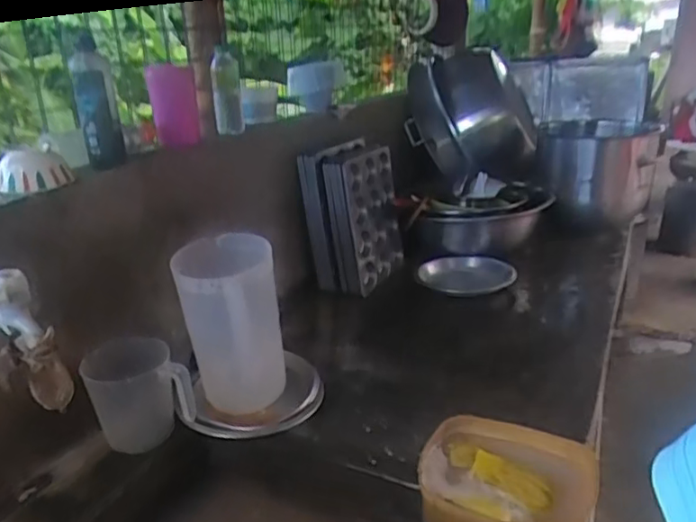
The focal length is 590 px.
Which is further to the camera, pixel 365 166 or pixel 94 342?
pixel 365 166

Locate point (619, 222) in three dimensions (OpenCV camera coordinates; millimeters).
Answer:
(749, -106, 1644)

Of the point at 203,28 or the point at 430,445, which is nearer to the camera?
the point at 430,445

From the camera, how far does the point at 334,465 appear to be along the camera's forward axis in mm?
851

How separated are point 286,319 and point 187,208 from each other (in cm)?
32.1

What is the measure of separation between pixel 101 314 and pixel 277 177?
1.709ft

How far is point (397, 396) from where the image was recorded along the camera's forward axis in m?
1.01

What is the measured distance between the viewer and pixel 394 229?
4.838 feet

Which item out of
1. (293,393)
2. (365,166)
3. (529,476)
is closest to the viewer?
(529,476)

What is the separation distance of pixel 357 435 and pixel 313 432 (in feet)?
0.22

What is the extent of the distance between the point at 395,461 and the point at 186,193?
61.8 centimetres

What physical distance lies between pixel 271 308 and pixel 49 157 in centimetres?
37.8

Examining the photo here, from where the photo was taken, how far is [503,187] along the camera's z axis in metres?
1.67

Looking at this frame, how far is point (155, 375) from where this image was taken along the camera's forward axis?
2.765ft

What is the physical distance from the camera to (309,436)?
89.3 centimetres

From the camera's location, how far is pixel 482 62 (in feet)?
6.17

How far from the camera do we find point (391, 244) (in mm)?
1478

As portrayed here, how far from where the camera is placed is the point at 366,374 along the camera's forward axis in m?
1.06

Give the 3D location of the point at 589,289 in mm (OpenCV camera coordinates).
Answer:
(568, 67, 1399)

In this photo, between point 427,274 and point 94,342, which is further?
point 427,274

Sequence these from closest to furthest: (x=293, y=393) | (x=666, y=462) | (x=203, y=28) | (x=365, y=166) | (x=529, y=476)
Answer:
(x=666, y=462), (x=529, y=476), (x=293, y=393), (x=203, y=28), (x=365, y=166)

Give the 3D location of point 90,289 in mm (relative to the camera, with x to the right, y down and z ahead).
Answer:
(-389, 43, 887)

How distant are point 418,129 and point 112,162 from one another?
43.28 inches
